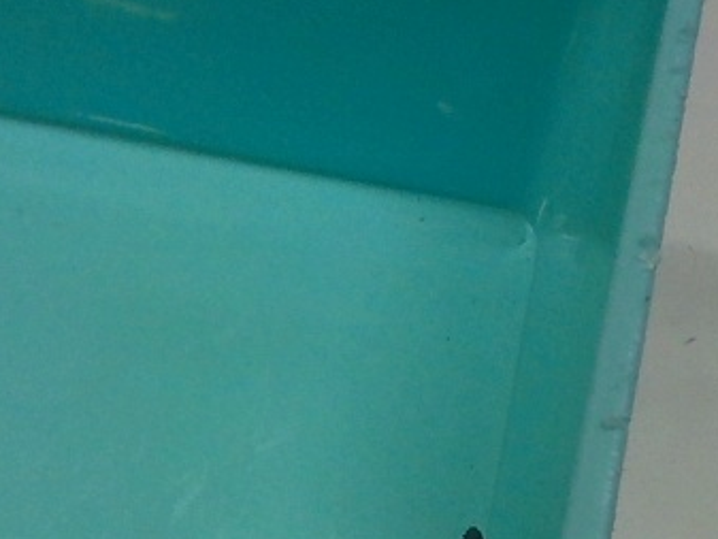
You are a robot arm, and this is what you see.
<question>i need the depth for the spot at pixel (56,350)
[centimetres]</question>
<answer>18.5cm</answer>
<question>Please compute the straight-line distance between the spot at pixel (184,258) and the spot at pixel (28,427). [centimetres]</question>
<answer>4.8cm</answer>
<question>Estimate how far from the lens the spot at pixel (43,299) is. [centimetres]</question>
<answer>19.1cm</answer>
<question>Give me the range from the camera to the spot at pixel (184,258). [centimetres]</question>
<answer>19.4cm</answer>
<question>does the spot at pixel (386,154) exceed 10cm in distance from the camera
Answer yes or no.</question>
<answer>yes</answer>
